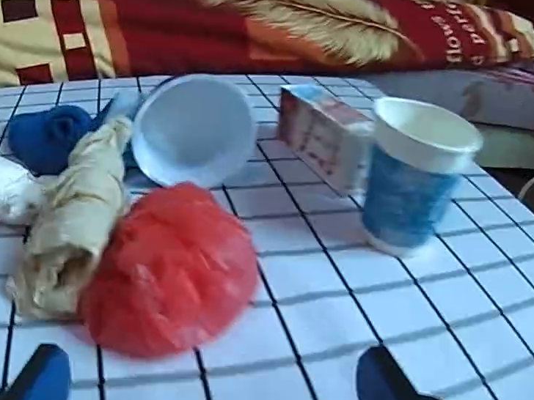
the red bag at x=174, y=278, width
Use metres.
0.086 m
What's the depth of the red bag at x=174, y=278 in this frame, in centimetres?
19.1 cm
